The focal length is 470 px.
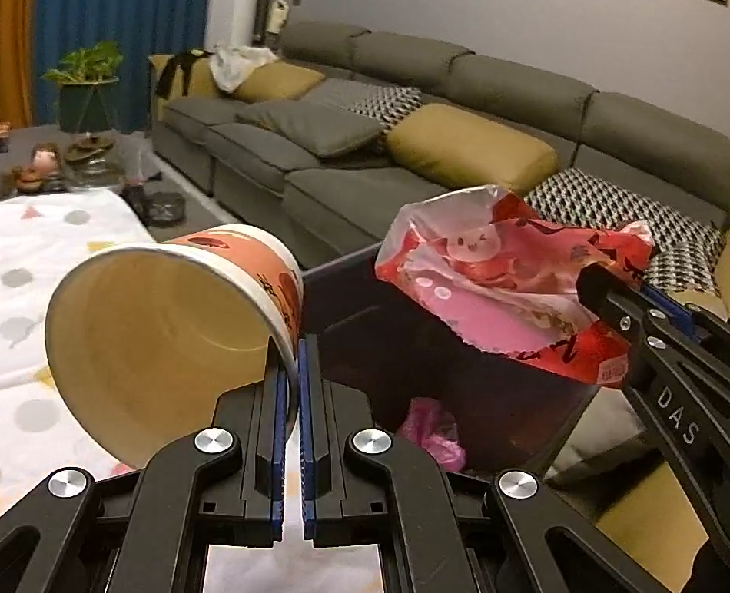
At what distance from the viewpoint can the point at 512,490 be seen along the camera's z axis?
0.247 ft

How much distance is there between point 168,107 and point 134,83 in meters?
0.925

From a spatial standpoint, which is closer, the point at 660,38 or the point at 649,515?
the point at 649,515

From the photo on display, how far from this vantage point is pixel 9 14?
1890 mm

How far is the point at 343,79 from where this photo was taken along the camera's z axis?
234.8cm

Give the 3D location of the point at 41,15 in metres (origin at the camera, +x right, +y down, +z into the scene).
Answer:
(-2.035, -1.768, 2.054)

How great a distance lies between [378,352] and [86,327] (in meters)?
0.362

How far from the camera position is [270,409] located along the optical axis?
0.095m

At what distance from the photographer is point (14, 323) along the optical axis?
0.991ft

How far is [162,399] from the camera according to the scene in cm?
14.0

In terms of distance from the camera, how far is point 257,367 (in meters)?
0.156

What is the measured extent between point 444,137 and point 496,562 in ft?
5.770

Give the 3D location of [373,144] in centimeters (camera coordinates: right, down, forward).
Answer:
(4.5, -62.0, 184.9)

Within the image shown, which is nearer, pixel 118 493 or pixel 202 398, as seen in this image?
pixel 118 493

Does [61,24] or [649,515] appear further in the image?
[61,24]

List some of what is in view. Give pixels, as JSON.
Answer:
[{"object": "dark bin", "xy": [492, 362]}]

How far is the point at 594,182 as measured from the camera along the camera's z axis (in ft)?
4.540

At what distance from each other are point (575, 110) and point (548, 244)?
166.9 cm
